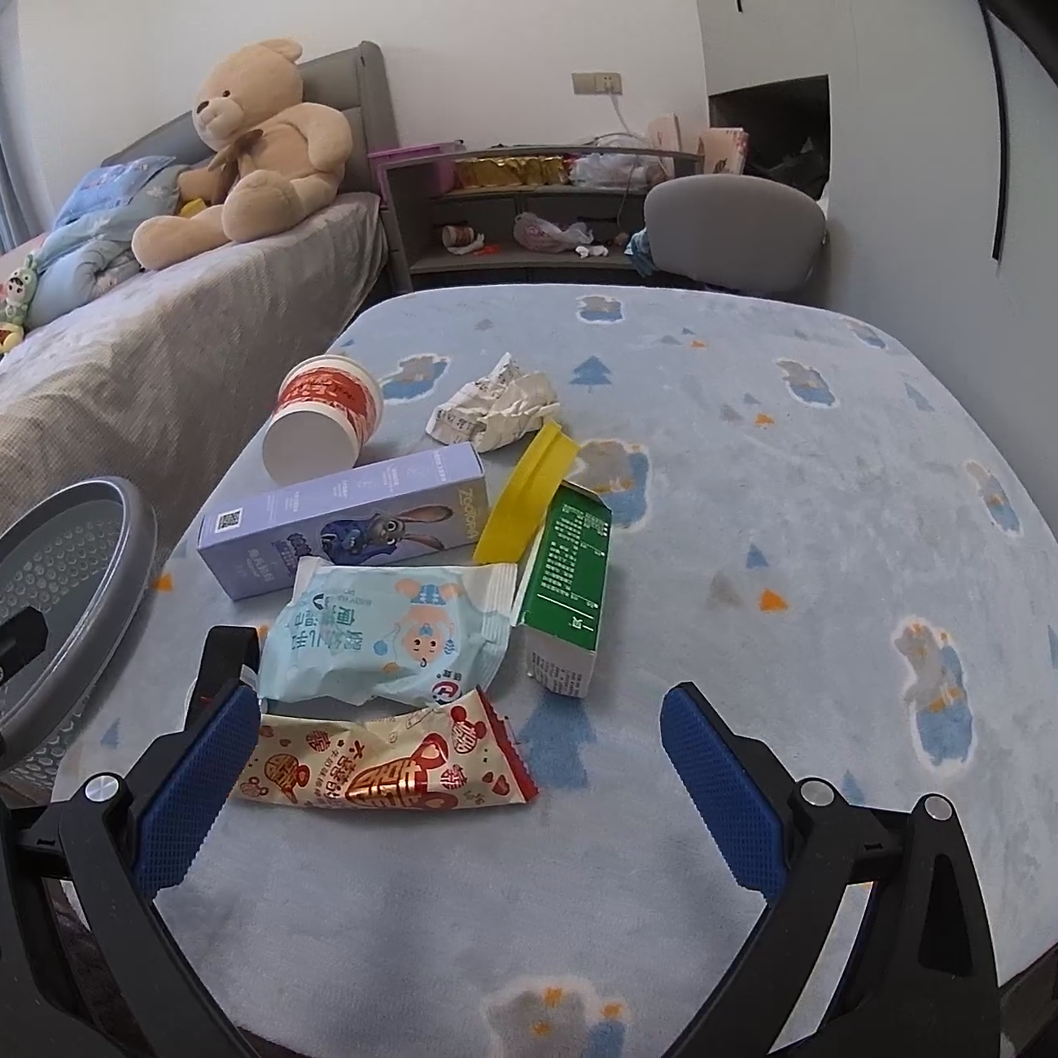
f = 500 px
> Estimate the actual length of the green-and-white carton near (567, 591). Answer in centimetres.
Probably 8.9 centimetres.
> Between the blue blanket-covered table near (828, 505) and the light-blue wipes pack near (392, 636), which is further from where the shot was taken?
The blue blanket-covered table is further.
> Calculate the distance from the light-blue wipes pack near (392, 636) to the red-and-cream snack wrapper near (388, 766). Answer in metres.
The distance is about 0.053 metres.
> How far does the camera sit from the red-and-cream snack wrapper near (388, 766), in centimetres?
17.0 centimetres.
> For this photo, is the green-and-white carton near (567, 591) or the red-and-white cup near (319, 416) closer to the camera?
The closer one is the green-and-white carton.
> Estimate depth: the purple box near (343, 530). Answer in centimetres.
Approximately 23.9 centimetres.
